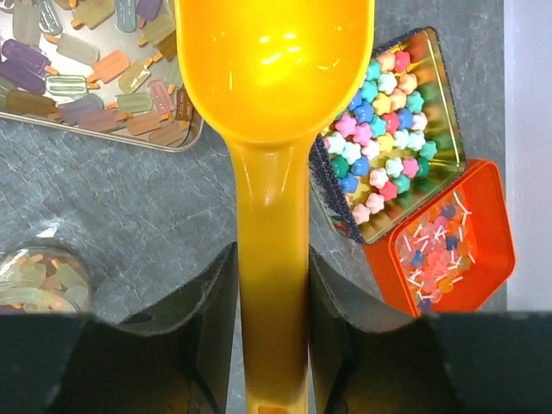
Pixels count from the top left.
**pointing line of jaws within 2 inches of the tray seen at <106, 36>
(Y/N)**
N

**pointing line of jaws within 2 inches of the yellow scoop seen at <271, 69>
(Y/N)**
N

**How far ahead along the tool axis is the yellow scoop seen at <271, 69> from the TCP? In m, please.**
Along the tool axis, the yellow scoop seen at <271, 69> sits beyond the tool tip by 0.019 metres.

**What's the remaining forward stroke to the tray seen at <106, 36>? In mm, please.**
Along where the gripper points, the separation between its tips and the tray seen at <106, 36> is 192 millimetres.

